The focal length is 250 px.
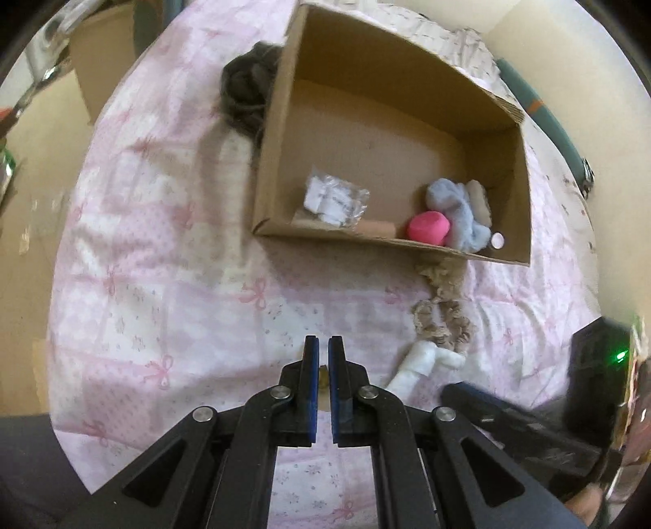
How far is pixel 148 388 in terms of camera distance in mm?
121

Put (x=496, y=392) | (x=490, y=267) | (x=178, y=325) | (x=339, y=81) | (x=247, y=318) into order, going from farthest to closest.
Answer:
(x=490, y=267), (x=496, y=392), (x=339, y=81), (x=247, y=318), (x=178, y=325)

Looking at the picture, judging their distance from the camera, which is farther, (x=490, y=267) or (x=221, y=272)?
(x=490, y=267)

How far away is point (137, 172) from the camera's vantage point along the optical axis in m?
0.167

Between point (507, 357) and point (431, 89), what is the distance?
1.130 feet

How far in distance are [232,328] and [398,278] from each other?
6.14 inches

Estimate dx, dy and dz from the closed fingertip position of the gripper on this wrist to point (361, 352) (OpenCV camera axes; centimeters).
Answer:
(3.3, 2.9, 7.2)

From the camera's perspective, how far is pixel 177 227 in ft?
0.570

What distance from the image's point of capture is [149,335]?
0.138m

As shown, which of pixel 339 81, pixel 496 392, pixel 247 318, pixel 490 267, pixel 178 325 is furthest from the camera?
pixel 490 267

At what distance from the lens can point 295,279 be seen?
0.200 metres

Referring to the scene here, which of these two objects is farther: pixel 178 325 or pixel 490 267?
pixel 490 267

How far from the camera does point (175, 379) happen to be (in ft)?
0.430

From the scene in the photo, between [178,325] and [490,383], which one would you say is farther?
[490,383]

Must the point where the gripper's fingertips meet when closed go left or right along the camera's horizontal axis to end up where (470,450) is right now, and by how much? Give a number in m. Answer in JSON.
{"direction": "right", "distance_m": 0.043}

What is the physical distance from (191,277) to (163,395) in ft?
0.289

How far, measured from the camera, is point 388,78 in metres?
0.192

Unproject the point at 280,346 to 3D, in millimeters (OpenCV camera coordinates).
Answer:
(-30, 51, 177)

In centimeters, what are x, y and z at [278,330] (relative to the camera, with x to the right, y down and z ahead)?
(-3.3, 3.9, 18.1)

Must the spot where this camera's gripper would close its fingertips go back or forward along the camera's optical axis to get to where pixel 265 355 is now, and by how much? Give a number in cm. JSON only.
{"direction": "forward", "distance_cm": 4.0}

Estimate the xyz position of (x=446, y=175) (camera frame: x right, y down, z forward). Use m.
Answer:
(0.160, -0.131, 0.278)

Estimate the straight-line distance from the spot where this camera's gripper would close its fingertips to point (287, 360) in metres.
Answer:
0.057

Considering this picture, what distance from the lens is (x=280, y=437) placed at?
0.066 m

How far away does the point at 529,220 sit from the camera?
8.26 inches

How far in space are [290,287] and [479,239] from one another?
0.209 metres

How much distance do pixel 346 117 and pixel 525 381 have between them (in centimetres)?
42.0

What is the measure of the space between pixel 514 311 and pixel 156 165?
478 mm
